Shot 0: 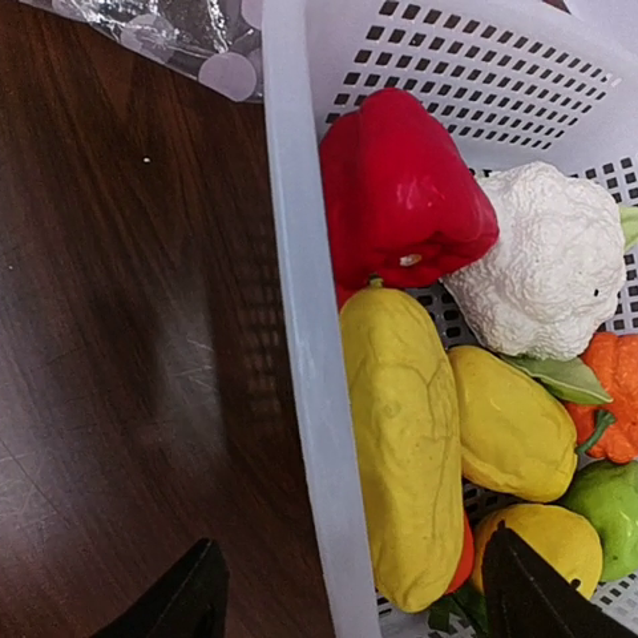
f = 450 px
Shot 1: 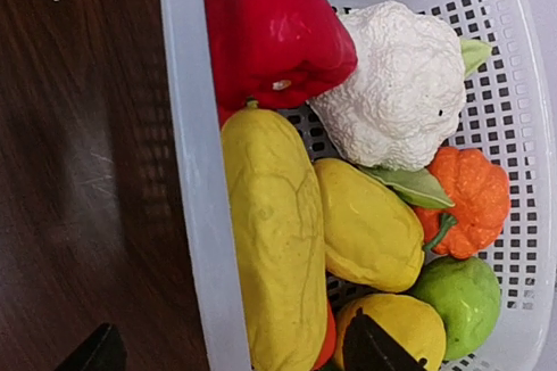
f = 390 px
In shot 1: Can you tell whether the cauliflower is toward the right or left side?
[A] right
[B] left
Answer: A
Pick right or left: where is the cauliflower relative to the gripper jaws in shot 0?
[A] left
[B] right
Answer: B
